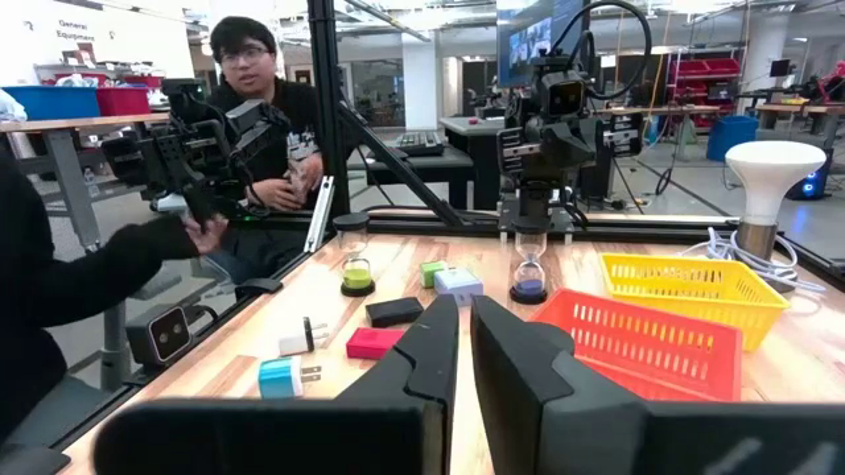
(1) Suppose the orange basket at (x=647, y=346) gets nudged to the right in the picture; would it end up more centred?
(A) yes (B) no
Solution: B
(2) Is the red block at (x=375, y=345) inside a full-height crop that spans from the image's right edge to the gripper?
(A) yes (B) no
Solution: B
